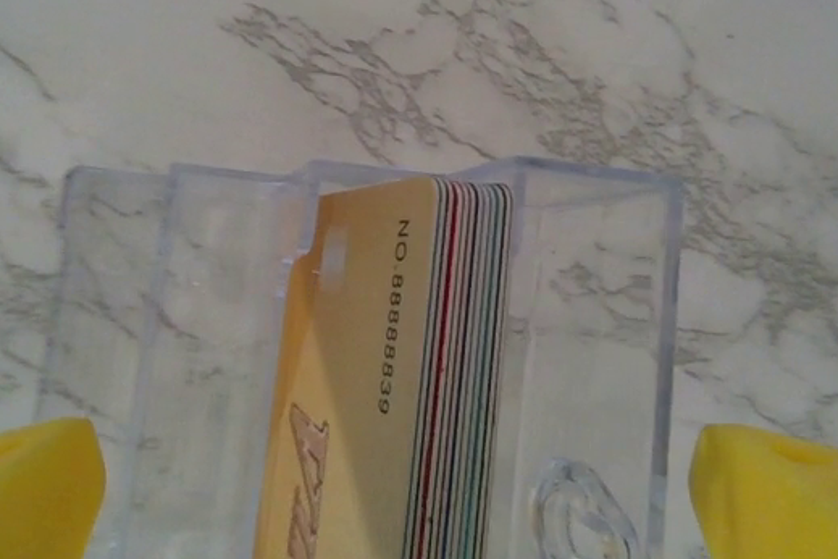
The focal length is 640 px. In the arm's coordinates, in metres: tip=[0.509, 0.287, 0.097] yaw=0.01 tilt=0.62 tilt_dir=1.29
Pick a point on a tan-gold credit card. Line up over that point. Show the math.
Tan-gold credit card: pixel (381, 428)
Going straight down, the gripper lands at: (397, 454)
Offset right in the image: about -0.005 m
Offset up in the image: about 0.006 m
Image right, in the arm's axes = (cos(yaw), sin(yaw)) = (cos(0.01), sin(0.01)) = (1.000, 0.010)
Image up, in the arm's axes = (-sin(yaw), cos(yaw)) = (-0.010, 1.000)
Move = offset right * image right + offset up * image up = -0.005 * (1.000, 0.010) + 0.006 * (-0.010, 1.000) = (-0.005, 0.006) m
Target = tip + move = (0.509, 0.287) + (-0.005, 0.006) = (0.504, 0.293) m
Length of the move = sqrt((-0.005)^2 + 0.006^2) = 0.008 m
Lined up before moving (within 0.02 m)? 0.008 < 0.02, so yes
